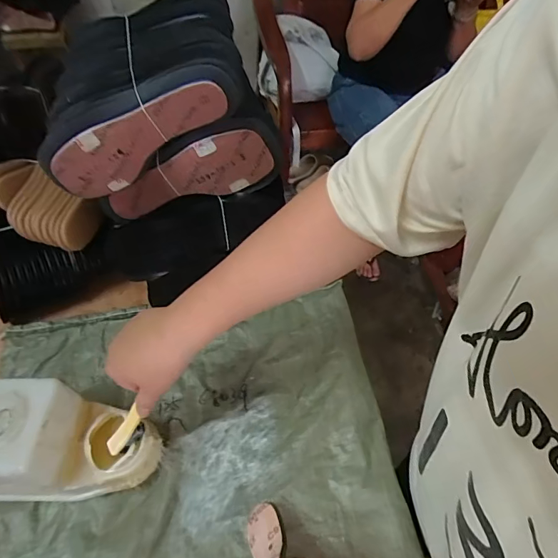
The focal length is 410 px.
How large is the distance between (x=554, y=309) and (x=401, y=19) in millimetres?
1207

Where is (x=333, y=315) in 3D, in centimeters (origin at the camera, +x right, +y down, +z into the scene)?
(8.6, 5.8, 64.8)

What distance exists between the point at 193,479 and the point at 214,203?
357mm

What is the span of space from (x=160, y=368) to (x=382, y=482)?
327 mm

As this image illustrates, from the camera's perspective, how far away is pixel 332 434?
55.0 centimetres

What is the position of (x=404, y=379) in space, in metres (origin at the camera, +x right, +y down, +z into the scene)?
(0.405, 0.324, 1.332)

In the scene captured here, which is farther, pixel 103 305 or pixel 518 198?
pixel 103 305

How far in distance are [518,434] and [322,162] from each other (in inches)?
65.28

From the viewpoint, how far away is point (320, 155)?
5.822ft

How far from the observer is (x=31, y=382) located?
0.45 metres

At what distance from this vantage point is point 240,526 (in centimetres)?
49.4

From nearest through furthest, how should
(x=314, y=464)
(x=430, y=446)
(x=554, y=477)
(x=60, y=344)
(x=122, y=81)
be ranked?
(x=554, y=477) < (x=430, y=446) < (x=122, y=81) < (x=314, y=464) < (x=60, y=344)

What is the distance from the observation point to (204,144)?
1.663 feet

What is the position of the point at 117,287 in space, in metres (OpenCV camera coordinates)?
(-0.262, 0.013, 0.668)

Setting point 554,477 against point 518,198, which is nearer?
point 554,477

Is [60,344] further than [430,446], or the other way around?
[60,344]

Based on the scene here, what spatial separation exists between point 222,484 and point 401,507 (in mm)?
222

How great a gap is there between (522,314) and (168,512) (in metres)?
0.46

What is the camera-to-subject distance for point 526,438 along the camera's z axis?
0.737 ft

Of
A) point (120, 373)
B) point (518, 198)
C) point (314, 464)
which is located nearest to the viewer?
point (518, 198)

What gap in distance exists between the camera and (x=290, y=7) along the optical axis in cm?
165.6

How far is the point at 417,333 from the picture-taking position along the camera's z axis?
1.45 m

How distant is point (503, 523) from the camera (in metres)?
0.26
